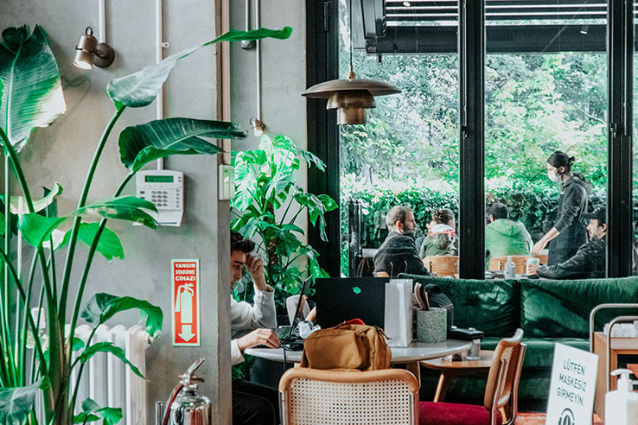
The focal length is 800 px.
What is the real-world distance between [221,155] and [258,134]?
2626 millimetres

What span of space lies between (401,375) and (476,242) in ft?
12.5

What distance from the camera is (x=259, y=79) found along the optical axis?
5.90m

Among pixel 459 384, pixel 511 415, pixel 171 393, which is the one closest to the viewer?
pixel 171 393

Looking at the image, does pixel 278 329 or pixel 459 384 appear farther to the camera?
pixel 459 384

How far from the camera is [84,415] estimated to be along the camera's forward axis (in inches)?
90.4

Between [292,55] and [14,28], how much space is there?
3953mm

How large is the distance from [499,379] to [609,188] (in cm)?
333

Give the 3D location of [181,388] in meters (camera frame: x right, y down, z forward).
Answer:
(-0.47, 0.59, 2.68)

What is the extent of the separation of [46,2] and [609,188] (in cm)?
473

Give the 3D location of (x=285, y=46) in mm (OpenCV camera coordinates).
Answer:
(-256, -1280, 6158)

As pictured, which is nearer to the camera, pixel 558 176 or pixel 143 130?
pixel 143 130

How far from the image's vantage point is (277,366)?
423 centimetres

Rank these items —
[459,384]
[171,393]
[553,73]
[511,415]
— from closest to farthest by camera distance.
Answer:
[171,393] < [511,415] < [459,384] < [553,73]

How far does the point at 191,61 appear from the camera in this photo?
2.89 metres

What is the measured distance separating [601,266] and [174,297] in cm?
438

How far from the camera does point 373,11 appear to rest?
642 cm

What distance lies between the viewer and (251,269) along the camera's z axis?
403 centimetres

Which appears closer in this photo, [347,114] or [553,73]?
[347,114]

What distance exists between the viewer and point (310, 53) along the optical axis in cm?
632

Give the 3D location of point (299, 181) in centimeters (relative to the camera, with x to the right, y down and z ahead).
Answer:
(-15, -24, 615)

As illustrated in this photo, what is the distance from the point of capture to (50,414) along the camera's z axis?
2.19 metres

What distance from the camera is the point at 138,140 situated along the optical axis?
2270 millimetres
